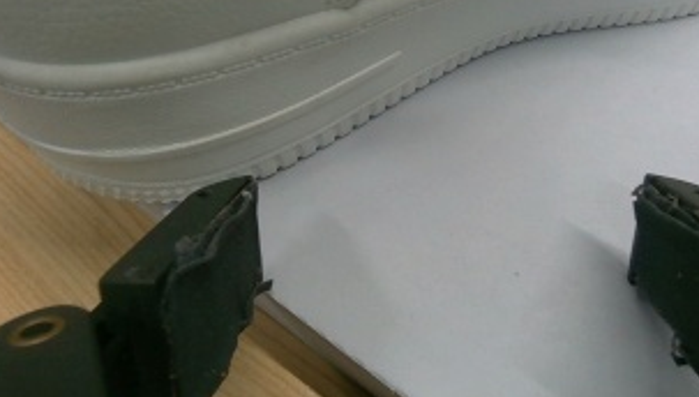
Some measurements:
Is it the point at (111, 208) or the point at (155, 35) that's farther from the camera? The point at (111, 208)
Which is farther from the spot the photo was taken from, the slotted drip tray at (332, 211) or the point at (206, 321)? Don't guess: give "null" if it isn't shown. null
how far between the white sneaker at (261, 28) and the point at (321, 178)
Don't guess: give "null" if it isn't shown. ~40 mm
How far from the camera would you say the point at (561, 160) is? ~120 mm
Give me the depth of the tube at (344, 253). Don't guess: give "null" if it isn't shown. null
